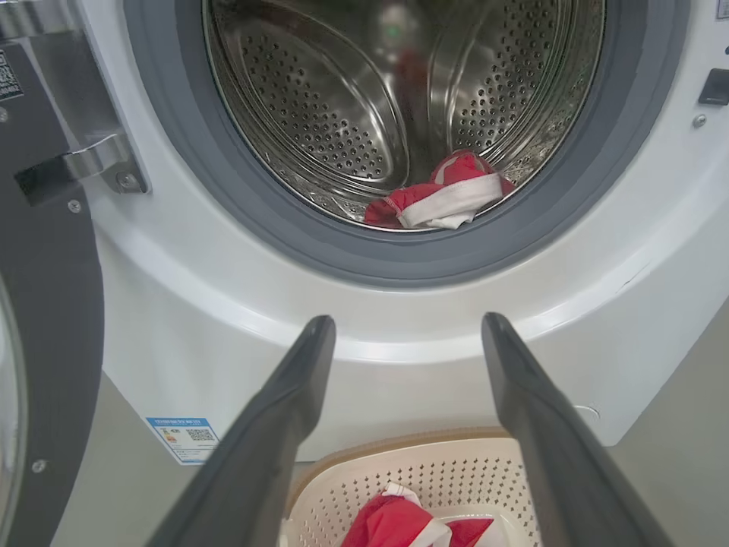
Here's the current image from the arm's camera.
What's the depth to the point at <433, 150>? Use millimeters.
540 mm
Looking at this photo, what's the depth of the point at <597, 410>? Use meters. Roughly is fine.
0.40 m
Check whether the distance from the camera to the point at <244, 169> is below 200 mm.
no
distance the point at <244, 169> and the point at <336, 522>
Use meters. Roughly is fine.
0.37 m
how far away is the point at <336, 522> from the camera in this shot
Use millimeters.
407 mm
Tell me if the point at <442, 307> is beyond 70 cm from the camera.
no
